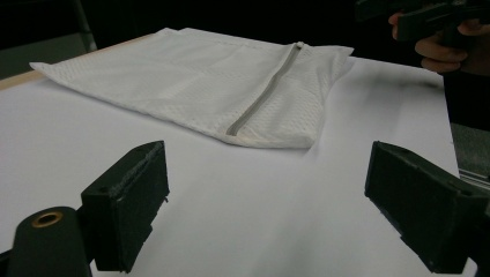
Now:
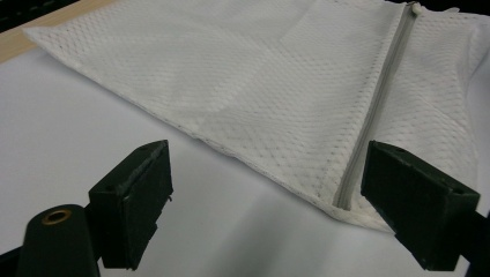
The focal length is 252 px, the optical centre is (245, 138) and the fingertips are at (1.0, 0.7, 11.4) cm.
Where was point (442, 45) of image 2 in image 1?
[314, 61]
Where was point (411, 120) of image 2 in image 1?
[285, 94]
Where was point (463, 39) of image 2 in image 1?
[328, 57]
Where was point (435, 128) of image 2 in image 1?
[299, 97]
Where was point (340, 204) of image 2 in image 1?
[231, 133]
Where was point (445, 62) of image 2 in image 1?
[314, 68]
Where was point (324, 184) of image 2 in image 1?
[222, 125]
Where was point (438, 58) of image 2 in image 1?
[309, 66]
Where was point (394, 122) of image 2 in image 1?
[275, 97]
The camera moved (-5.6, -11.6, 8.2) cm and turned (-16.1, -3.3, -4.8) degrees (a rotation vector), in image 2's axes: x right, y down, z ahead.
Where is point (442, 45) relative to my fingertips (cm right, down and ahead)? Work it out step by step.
Match in image 1: (314, 61)
Lens distortion: small
With the camera's turn undone = (314, 61) rotated by (16.1, 3.3, 4.8) degrees = (351, -21)
Shift in x = 351 − 442 = -91 px
Pixels from centre = 351 − 245 = 106 px
Depth = (focal length × move right − pixels from centre × move ahead) / shift = (252 × (-5.6) − 106 × 8.2) / (-91) = (-1411.2 − 869.2) / (-91) = -2280.4 / (-91) = 25.1 cm
Right of the camera ≈ 19.9 cm
Down from the camera ≈ -9.4 cm
Offset = (right, down, depth) − fingertips = (19.9, -9.4, 25.1) − (1.0, 0.7, 11.4) = (18.9, -10.1, 13.7) cm
Between the fingers? no
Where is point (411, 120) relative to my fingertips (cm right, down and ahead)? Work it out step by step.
Match in image 1: (285, 94)
Lens distortion: small
With the camera's turn undone = (285, 94) rotated by (16.1, 3.3, 4.8) degrees = (312, 19)
Shift in y = 19 − 120 = -101 px
Pixels from centre = 19 − 138 = -119 px
Depth = (focal length × move down − pixels from centre × move ahead) / shift = (252 × (-11.6) − (-119) × 8.2) / (-101) = (-2923.2 − (-975.8)) / (-101) = -1947.4 / (-101) = 19.3 cm
Right of the camera ≈ 13.0 cm
Down from the camera ≈ -1.4 cm
Offset = (right, down, depth) − fingertips = (13.0, -1.4, 19.3) − (1.0, 0.7, 11.4) = (12.0, -2.1, 7.9) cm
Between the fingers? no
